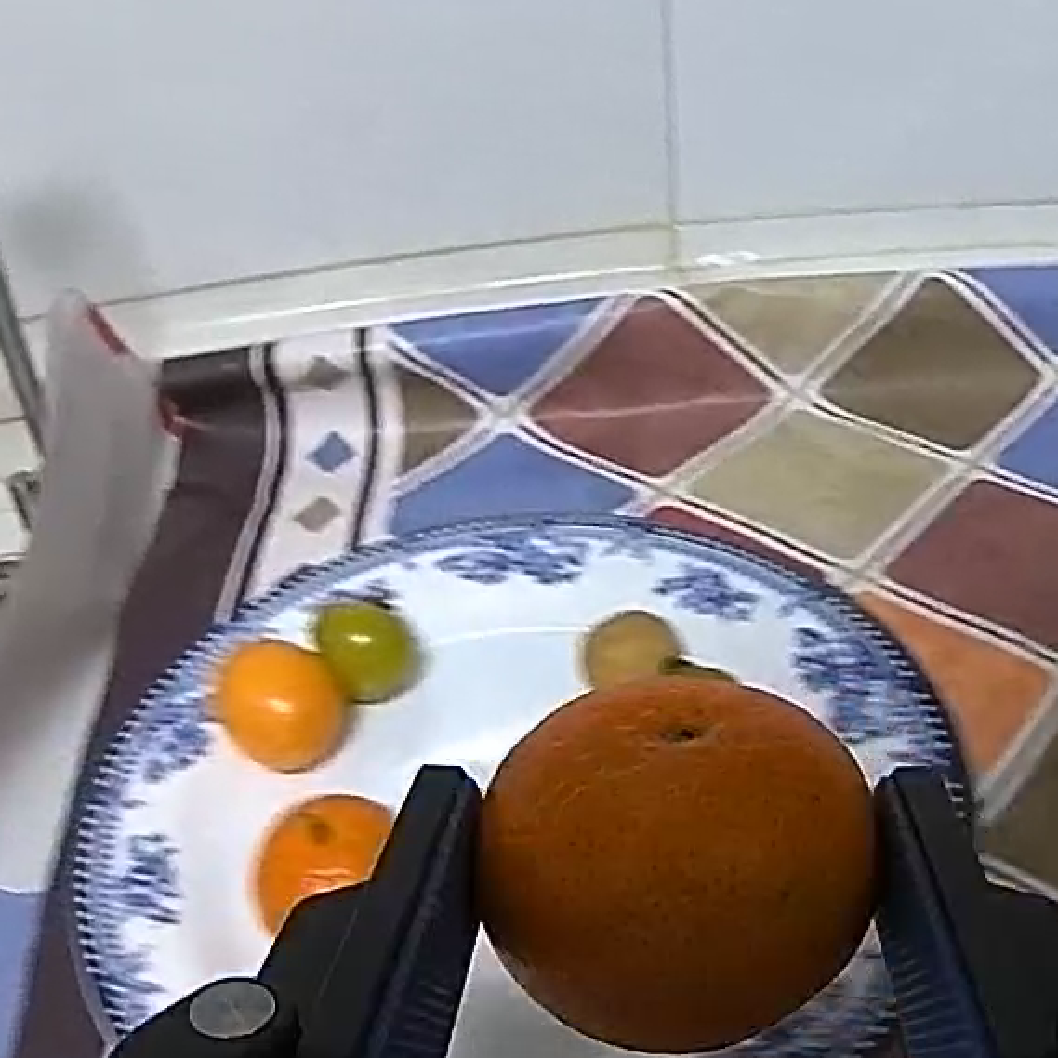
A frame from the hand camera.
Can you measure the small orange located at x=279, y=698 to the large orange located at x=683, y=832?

200 millimetres.

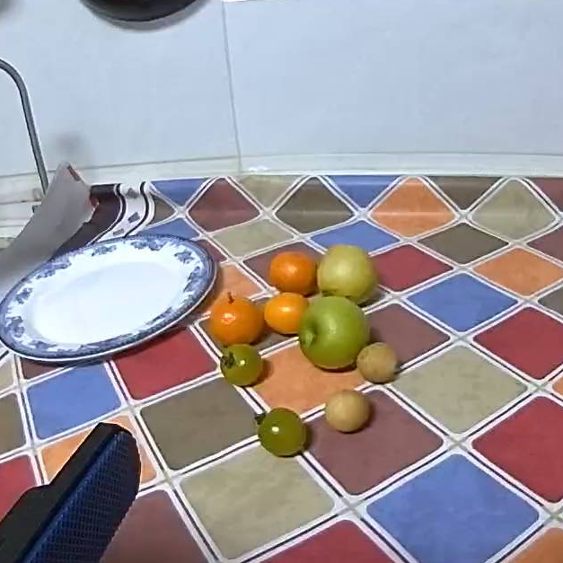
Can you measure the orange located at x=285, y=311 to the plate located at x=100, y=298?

199 millimetres.

